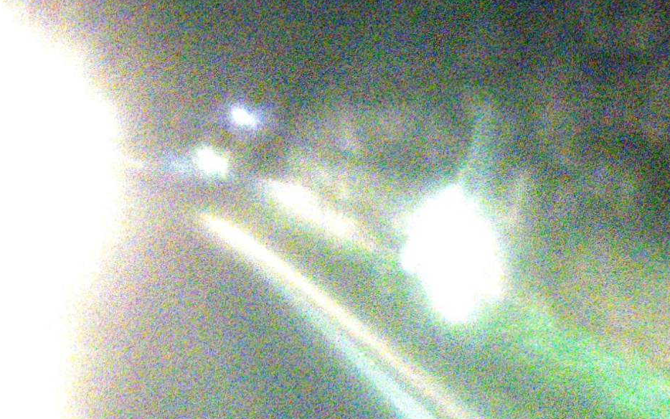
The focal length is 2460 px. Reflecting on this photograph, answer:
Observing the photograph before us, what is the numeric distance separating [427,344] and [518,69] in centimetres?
411

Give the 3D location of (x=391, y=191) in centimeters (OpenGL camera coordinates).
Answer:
(40, 13, -1759)

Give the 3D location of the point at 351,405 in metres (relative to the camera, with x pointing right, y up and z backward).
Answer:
(0.10, -1.14, -14.42)

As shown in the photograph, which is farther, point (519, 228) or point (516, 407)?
point (519, 228)

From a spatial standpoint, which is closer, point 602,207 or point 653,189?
point 653,189

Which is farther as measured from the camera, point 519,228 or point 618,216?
point 519,228

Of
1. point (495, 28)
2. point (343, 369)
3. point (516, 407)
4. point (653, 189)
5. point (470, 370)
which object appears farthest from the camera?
point (495, 28)

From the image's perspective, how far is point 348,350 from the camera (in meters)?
17.9

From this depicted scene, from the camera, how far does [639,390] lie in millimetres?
12911

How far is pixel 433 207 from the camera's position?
17.6 meters

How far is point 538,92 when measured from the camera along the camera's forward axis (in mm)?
19497

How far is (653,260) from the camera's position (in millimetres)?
14147

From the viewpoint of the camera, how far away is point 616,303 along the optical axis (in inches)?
597

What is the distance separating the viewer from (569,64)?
1752 cm

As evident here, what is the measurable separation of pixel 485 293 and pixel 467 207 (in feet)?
2.04

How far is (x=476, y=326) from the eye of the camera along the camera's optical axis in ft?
57.3

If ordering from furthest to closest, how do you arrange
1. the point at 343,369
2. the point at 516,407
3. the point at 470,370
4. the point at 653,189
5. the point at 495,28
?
the point at 495,28, the point at 343,369, the point at 470,370, the point at 653,189, the point at 516,407

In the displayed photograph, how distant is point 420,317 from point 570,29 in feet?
8.43

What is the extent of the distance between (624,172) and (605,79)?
3.96 feet

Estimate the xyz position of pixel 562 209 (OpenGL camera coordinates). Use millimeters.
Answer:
(1605, 1, -17510)

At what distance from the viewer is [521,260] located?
740 inches

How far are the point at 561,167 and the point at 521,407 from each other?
16.0 feet

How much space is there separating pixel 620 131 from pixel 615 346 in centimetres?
194
